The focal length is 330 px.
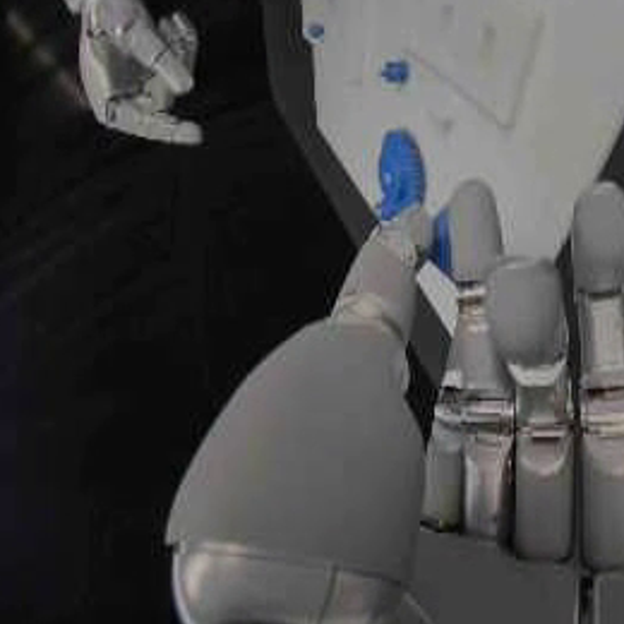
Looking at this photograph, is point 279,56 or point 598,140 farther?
point 279,56

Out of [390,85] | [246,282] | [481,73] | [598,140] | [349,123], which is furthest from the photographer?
[246,282]

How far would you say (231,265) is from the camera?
87.4cm

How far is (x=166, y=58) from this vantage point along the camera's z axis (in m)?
0.246

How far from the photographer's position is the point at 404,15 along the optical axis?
0.193 m

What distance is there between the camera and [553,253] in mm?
149

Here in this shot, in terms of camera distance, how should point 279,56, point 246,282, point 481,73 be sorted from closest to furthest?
point 481,73
point 279,56
point 246,282

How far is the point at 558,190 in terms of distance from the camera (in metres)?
0.133

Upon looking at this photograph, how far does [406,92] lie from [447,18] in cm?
7.2

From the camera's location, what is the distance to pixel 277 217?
3.062 feet

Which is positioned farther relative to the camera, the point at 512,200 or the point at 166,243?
the point at 166,243

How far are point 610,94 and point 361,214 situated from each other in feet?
1.054

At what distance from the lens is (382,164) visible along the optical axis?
0.864ft

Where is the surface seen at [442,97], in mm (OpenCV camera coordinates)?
(81, -118, 192)

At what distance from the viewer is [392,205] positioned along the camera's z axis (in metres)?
0.271

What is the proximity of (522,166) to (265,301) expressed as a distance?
68.2 centimetres

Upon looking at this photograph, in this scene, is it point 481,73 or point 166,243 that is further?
point 166,243

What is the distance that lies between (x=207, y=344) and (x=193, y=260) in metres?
0.244

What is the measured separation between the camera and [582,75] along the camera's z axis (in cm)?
9.9

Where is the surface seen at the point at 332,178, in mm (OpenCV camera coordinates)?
(25, -156, 471)

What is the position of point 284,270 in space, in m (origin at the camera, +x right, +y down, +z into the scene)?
(-0.069, -0.083, 0.824)

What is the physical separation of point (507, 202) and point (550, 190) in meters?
0.033

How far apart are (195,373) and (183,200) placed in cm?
54.7
